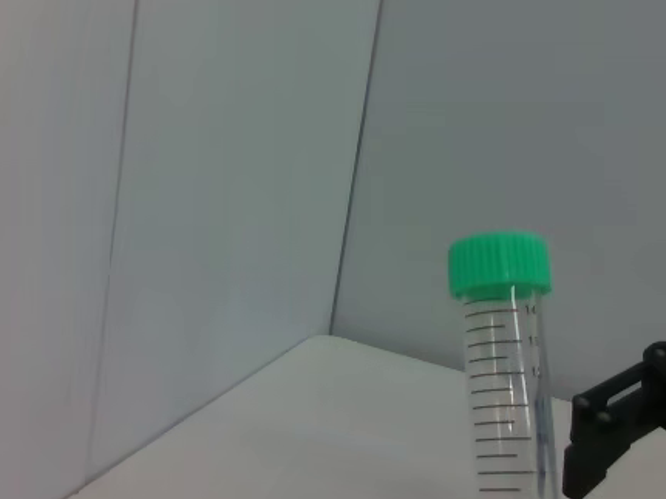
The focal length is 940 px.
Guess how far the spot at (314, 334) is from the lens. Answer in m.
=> about 0.898 m
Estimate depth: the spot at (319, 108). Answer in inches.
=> about 30.2 in
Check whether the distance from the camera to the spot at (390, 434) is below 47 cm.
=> no
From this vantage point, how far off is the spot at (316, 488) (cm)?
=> about 63.3 cm
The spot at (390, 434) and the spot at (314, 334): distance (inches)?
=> about 7.3 in
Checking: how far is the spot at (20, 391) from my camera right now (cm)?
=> about 50.2 cm
